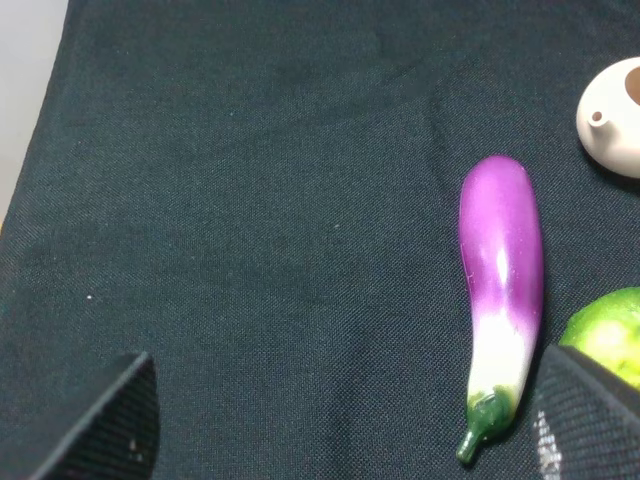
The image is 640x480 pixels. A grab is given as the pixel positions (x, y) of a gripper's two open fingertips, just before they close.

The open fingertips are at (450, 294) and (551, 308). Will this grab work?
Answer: Yes

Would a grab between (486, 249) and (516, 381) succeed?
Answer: No

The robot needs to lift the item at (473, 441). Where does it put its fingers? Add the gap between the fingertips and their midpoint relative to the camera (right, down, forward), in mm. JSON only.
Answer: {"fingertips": [[446, 294], [556, 303]], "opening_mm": 66, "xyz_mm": [112, 38, 378]}

